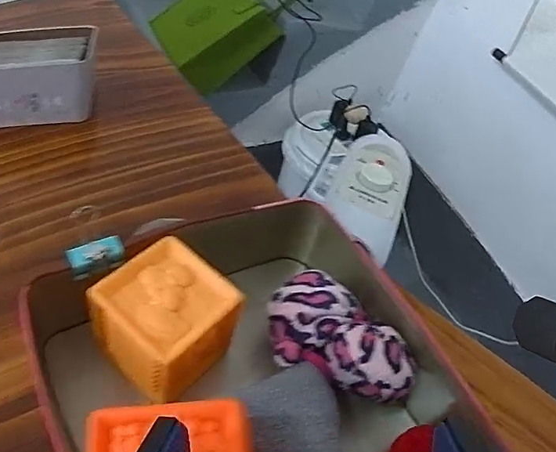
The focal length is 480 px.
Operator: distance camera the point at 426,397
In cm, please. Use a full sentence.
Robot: The point at 426,397 appears at a camera distance of 24.1 cm.
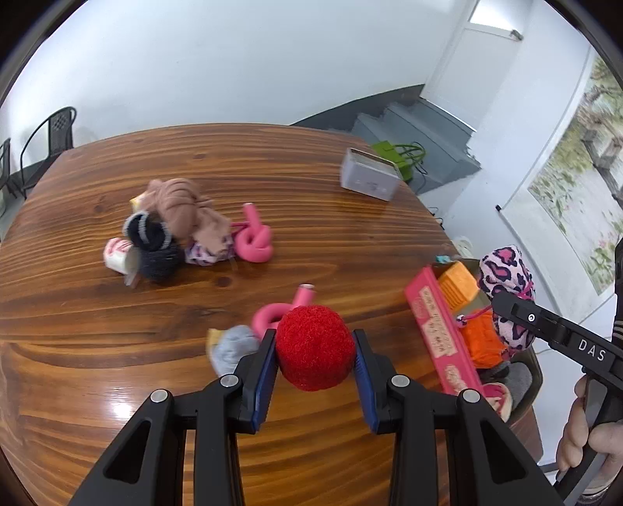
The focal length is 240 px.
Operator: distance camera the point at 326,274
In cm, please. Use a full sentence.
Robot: The point at 326,274 appears at a camera distance of 30.5 cm.
